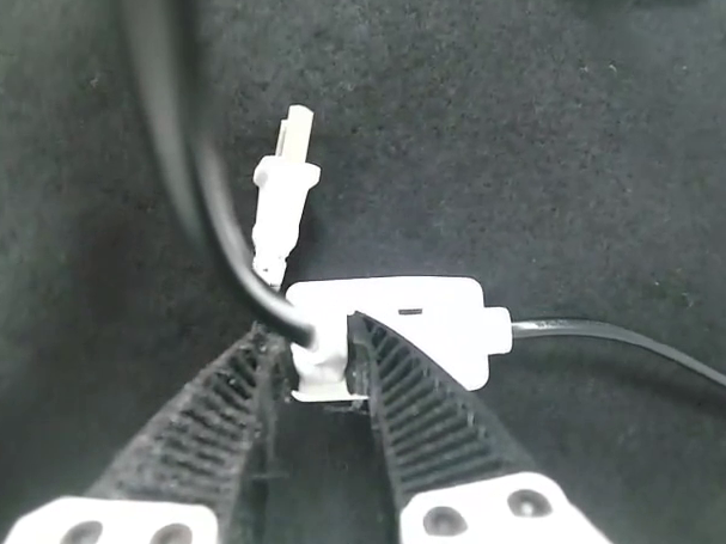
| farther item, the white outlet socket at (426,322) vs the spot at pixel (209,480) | the white outlet socket at (426,322) |
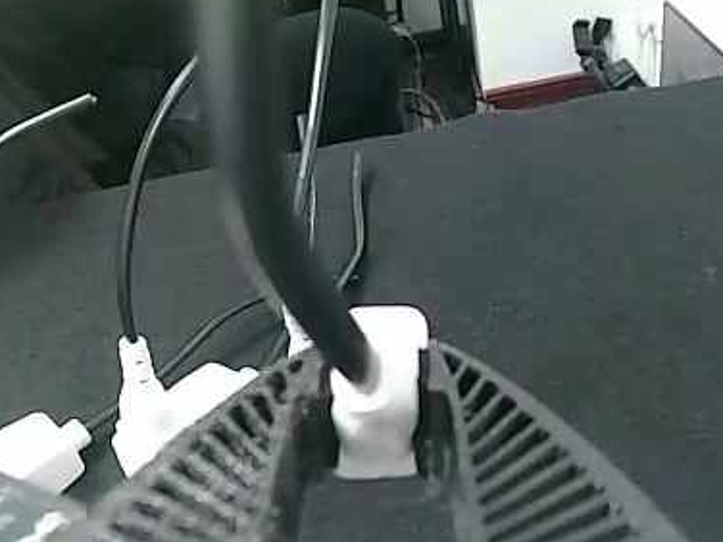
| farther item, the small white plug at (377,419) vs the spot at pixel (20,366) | the spot at pixel (20,366) |
